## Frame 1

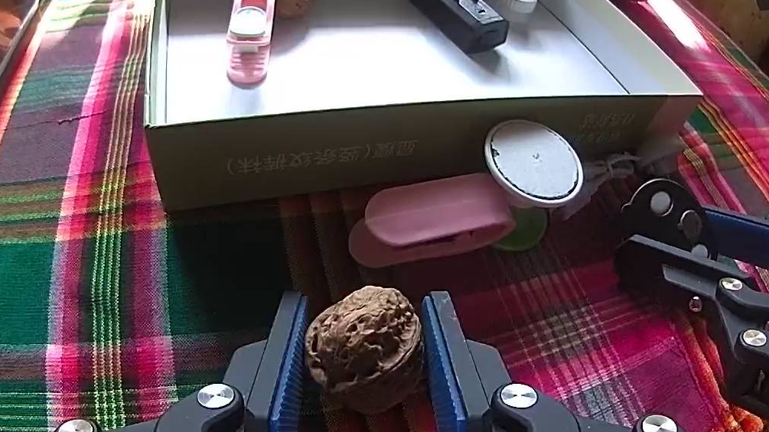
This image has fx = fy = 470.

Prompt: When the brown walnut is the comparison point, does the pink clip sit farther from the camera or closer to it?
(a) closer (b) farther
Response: b

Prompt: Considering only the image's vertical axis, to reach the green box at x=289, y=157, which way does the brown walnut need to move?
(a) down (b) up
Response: b

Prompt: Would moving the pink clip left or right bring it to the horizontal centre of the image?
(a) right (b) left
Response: a

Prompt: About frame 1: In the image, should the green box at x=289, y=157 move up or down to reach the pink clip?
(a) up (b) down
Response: a

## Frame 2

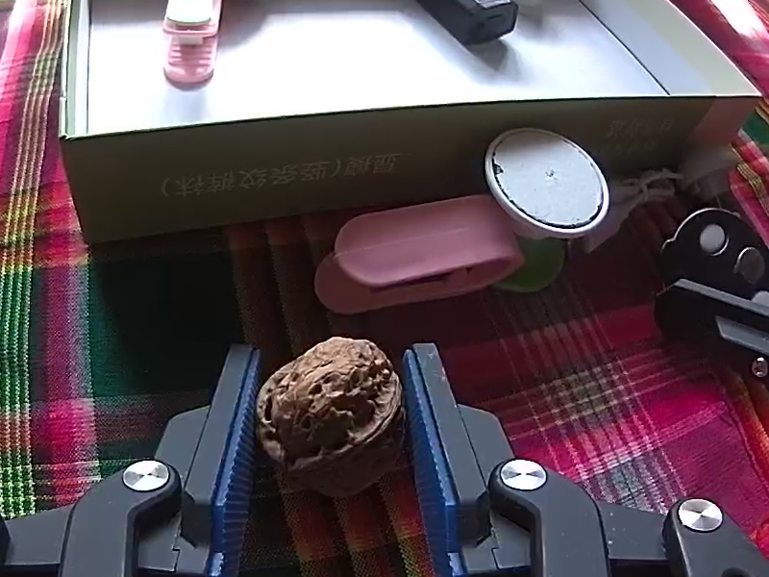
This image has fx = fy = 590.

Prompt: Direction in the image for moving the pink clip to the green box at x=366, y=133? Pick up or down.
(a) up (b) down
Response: a

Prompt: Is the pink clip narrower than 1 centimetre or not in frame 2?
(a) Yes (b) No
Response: b

